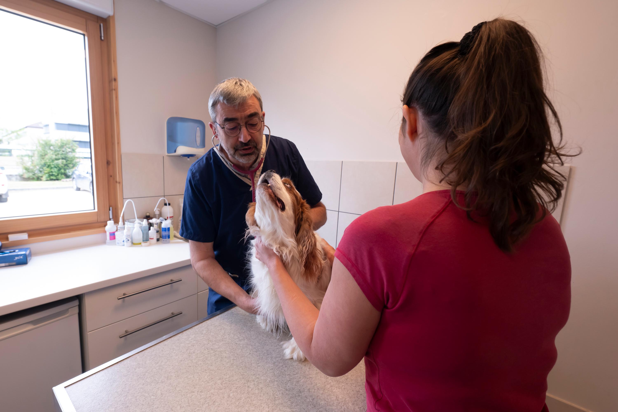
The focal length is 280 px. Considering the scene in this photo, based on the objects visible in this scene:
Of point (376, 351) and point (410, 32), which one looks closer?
point (376, 351)

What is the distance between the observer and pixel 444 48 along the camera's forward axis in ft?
1.72

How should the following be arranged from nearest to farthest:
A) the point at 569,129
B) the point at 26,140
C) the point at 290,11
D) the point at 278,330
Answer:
the point at 278,330, the point at 569,129, the point at 26,140, the point at 290,11

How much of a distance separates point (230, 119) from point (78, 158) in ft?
5.76

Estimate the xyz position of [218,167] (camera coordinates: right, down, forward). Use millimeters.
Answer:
(-445, -191, 1393)

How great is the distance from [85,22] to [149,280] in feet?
6.51

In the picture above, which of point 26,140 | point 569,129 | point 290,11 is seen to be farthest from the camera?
point 290,11

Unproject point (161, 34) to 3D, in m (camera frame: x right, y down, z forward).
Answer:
(-1.31, -1.52, 2.51)

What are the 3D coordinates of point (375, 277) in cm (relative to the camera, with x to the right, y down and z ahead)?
(11, 12, 47)

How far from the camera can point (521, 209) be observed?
1.53 ft

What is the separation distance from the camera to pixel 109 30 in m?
2.20

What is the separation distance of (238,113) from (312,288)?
0.81 meters

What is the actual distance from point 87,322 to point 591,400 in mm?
2684

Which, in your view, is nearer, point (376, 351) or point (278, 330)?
point (376, 351)

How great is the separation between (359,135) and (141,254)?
1.81 metres

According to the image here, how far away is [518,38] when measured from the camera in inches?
17.3

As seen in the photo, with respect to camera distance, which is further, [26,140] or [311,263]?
[26,140]

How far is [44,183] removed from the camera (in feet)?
6.78

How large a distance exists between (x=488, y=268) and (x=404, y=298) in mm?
140

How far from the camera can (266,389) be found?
32.9 inches

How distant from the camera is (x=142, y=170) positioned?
2467 mm

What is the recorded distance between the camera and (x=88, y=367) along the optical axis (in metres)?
1.64

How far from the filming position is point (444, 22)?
1.62 m
